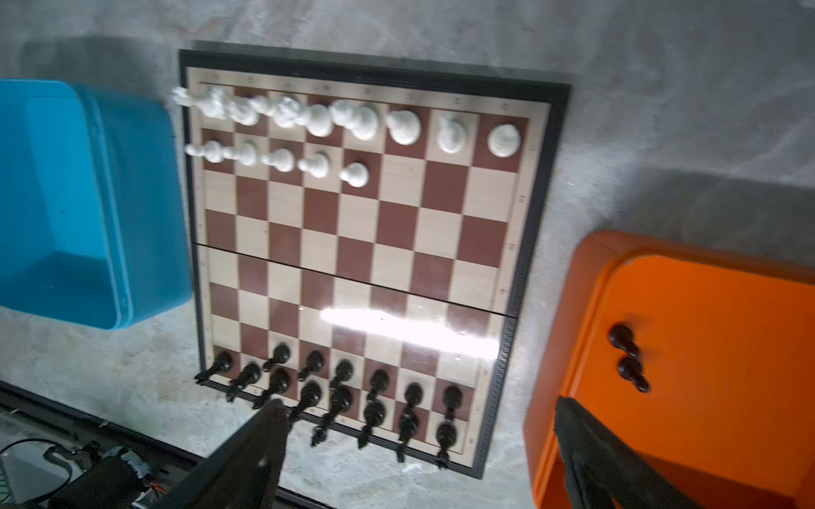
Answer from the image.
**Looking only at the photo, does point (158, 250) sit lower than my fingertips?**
No

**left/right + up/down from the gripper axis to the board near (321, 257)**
7.6 cm left and 2.1 cm down

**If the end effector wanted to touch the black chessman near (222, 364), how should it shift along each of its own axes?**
18.4 cm left, 12.5 cm down and 13.7 cm forward

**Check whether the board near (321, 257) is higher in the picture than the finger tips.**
Yes

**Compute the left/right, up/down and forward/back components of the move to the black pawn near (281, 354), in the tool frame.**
12.1 cm left, 10.6 cm down and 13.0 cm forward

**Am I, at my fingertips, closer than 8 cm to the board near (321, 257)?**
No

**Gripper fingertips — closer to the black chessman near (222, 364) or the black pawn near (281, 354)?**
The black pawn

